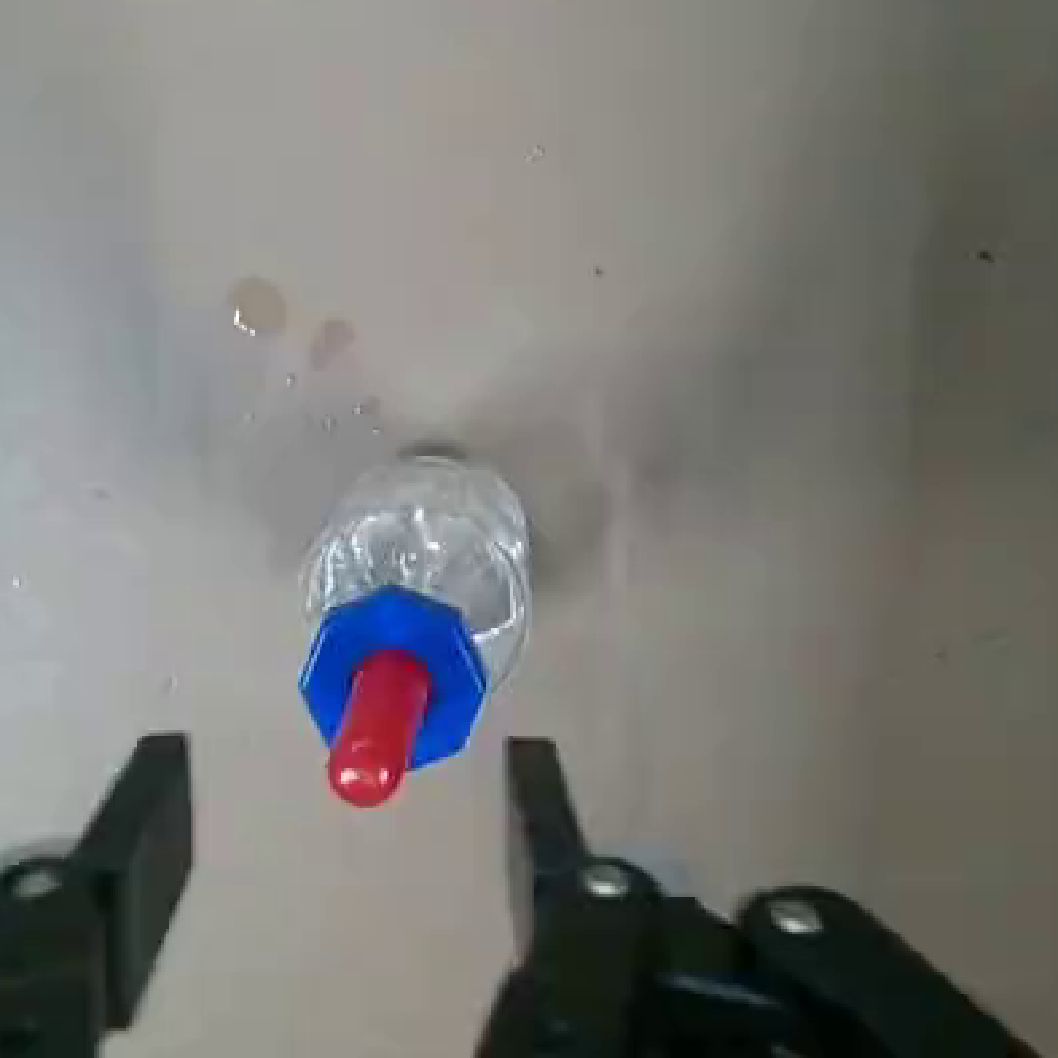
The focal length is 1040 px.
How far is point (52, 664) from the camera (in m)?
0.321
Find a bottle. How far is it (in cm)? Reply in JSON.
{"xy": [420, 559], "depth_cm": 23.6}
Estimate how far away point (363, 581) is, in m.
0.234
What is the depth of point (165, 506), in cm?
31.0
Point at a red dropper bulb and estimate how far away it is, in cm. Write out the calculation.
Pixel: (390, 683)
Opposite edges: (344, 716), (415, 739)
Apparent span = √((415 − 344)² + (739 − 716)²) = 75 px
Real span ≈ 1.3 cm
Distance from the camera = focal length × real span ÷ apparent span = 1040 × 1.3 ÷ 75 = 18.0 cm
